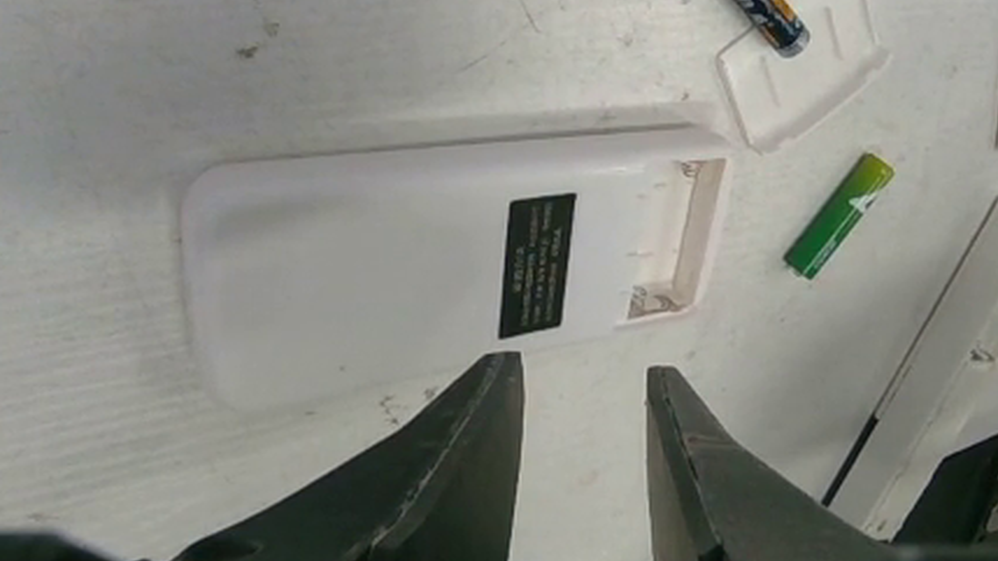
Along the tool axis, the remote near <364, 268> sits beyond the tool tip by 40 millimeters.
